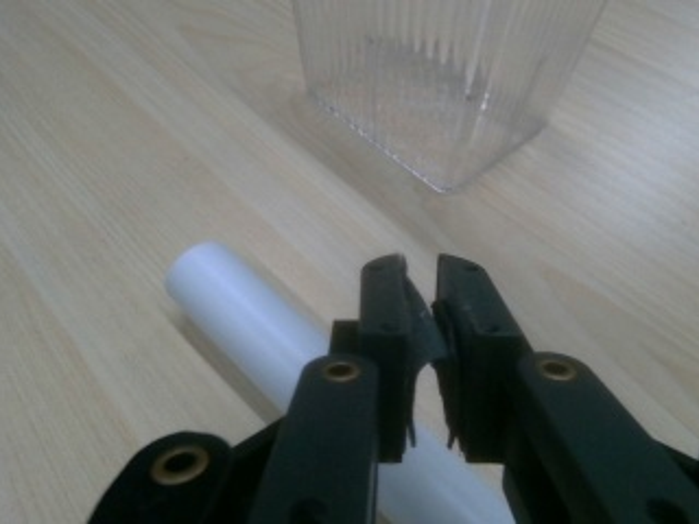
range the surface at (1,474) to the surface at (660,280) (inches) ... 9
distance to the surface at (132,239) minus distance to the surface at (1,474) (inches) ... 2
closer one (the surface at (88,138), the surface at (274,311)) ... surface at (274,311)
